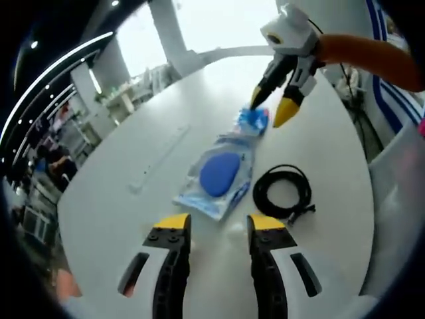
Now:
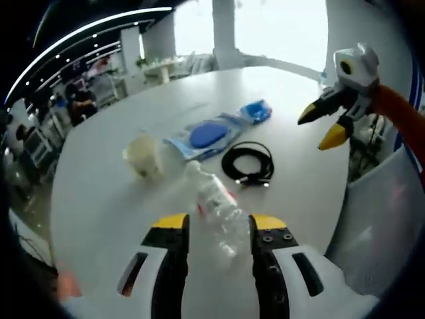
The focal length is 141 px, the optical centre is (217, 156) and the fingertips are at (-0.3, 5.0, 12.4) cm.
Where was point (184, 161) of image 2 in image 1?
[217, 224]
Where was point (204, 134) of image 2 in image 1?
[218, 174]
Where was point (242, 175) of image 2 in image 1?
[285, 210]
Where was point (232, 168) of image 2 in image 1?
[269, 205]
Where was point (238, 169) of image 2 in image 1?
[276, 205]
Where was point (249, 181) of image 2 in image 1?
[295, 216]
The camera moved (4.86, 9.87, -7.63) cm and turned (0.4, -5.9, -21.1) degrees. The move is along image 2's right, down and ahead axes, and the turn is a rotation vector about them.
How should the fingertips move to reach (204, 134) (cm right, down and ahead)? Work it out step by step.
Same point in image 1: (218, 174)
Lens distortion: small
Corrected for the turn = (218, 174) rotated by (-0.4, 5.9, 21.1) degrees = (225, 177)
Parallax in y = 177 - 134 = 43 px
Pixels from centre = 177 - 156 = 21 px
Depth = (focal length · move down - pixels from centre · move ahead) / parallax = (141 · 9.87 - 21 · (-7.63)) / 43 = (1391.67 - (-160.23)) / 43 = 1551.9 / 43 = 36.1 cm
Right of the camera = (x - centre x) · depth / focal length = (204 - 217) · 36.1 / 141 = -3.3 cm
Down from the camera = (y - centre y) · depth / focal length = (134 - 156) · 36.1 / 141 = -5.6 cm
From the fingertips = (right, down, depth) - fingertips = (-3.3, -5.6, 36.1) - (-0.3, 5.0, 12.4) = (-3.0, -10.6, 23.7) cm
Between the fingers? no
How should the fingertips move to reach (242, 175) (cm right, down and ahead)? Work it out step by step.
Same point in image 1: (285, 210)
Lens distortion: too large to triangulate
Depth by eye ≈ 27.1 cm
Right of the camera = (x - centre x) · depth / focal length = (242 - 217) · 27.1 / 141 = 4.8 cm
Down from the camera = (y - centre y) · depth / focal length = (175 - 156) · 27.1 / 141 = 3.7 cm
From the fingertips = (right, down, depth) - fingertips = (4.8, 3.7, 27.1) - (-0.3, 5.0, 12.4) = (5.1, -1.3, 14.7) cm
Between the fingers? no
